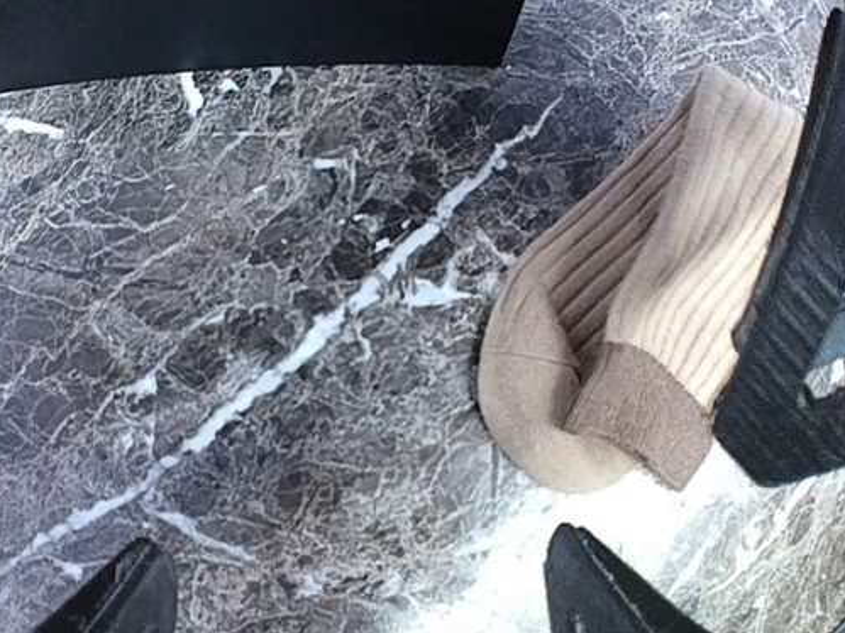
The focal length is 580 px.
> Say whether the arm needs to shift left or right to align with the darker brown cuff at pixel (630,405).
right
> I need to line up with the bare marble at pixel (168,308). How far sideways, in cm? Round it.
left: 6 cm
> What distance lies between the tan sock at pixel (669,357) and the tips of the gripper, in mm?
114 mm
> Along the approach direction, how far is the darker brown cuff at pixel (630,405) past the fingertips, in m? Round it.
0.06 m
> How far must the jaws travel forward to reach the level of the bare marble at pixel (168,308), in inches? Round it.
4 in
